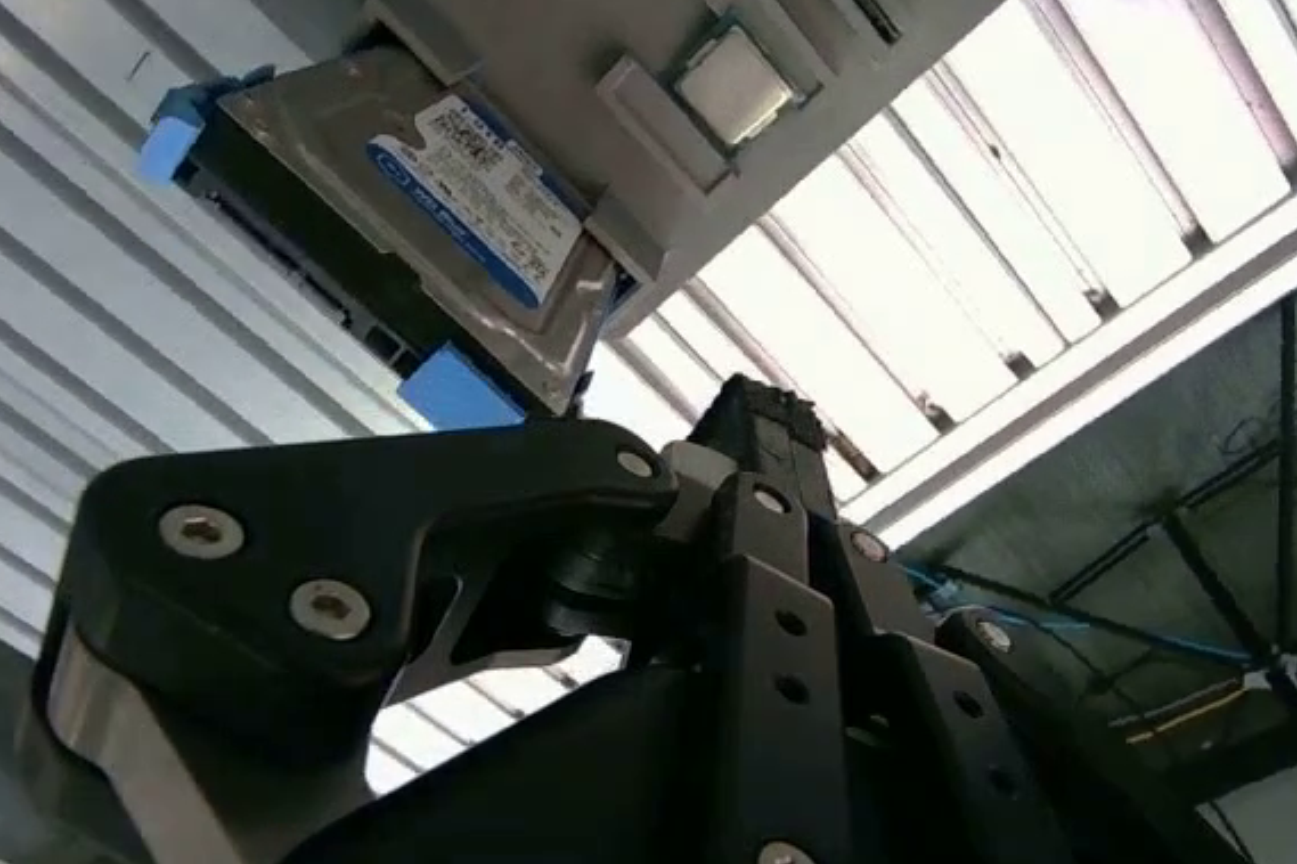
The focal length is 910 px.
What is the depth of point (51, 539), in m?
0.451
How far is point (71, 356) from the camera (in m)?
0.396
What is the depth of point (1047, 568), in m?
1.430
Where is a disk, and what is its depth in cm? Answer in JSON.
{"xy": [445, 183], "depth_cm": 24.9}
